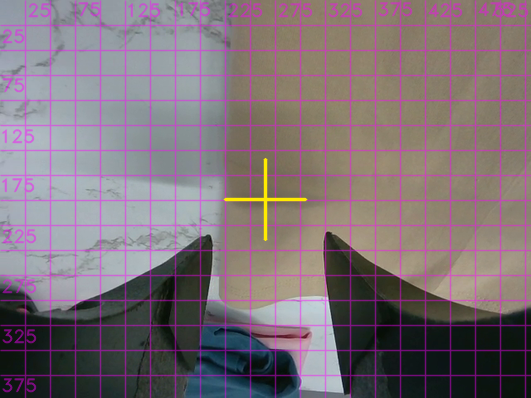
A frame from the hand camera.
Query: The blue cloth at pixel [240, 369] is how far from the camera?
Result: 26.4 cm
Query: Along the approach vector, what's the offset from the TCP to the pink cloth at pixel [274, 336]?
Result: 0.6 cm
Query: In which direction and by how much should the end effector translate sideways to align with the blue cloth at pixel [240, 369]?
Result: left: 2.2 cm
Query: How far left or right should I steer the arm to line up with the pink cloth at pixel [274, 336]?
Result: right: 0.5 cm
